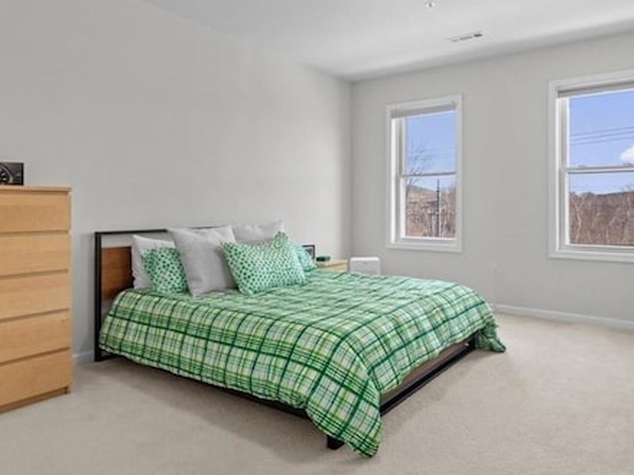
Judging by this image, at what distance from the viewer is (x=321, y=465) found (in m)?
2.15

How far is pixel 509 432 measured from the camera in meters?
2.46

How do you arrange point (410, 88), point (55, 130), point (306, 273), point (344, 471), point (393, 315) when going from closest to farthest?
point (344, 471)
point (393, 315)
point (55, 130)
point (306, 273)
point (410, 88)

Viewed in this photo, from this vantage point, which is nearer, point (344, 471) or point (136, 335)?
point (344, 471)

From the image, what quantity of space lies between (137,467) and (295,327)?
0.93 meters

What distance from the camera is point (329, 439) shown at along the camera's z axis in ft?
7.52

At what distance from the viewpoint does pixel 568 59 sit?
188 inches

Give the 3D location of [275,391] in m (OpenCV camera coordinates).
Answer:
(-0.20, 0.75, 2.42)

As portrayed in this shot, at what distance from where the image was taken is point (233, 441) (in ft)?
7.74

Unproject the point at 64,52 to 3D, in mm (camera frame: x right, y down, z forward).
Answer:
(-1723, -1259, 3373)

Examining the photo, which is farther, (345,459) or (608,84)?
(608,84)

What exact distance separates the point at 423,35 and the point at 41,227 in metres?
3.58

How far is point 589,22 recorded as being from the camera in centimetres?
425

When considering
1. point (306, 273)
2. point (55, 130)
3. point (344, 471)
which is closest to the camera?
point (344, 471)

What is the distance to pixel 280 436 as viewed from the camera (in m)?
2.41

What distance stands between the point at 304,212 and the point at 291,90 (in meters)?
1.32

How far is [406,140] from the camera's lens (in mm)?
5968

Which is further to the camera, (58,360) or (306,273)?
(306,273)

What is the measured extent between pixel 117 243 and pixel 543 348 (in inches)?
132

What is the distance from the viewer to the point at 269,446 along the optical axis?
2308mm

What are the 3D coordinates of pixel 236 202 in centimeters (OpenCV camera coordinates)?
(-76, -33, 469)

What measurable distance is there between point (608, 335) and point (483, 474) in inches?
112

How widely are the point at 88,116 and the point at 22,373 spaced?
1.80 meters
